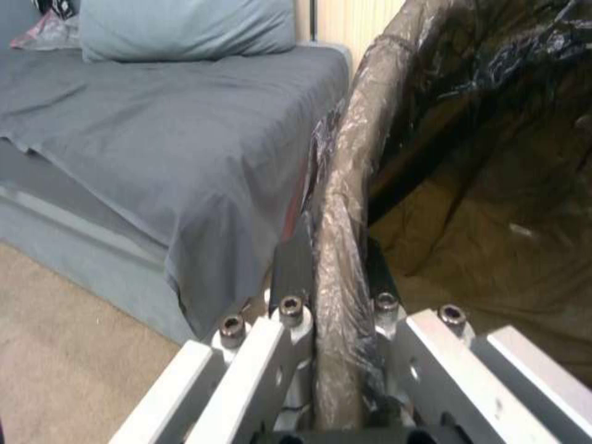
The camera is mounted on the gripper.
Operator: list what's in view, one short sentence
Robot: A bed with grey bedding and a pillow, tan carpet, a rim covered in dark plastic, and the gripper's jaws.
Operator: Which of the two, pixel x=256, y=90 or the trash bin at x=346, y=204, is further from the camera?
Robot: pixel x=256, y=90
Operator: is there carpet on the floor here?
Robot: Yes, on the left.
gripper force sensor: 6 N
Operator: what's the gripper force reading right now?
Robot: The gripper force sensor reads 6 N.
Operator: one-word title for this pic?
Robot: Bedroom
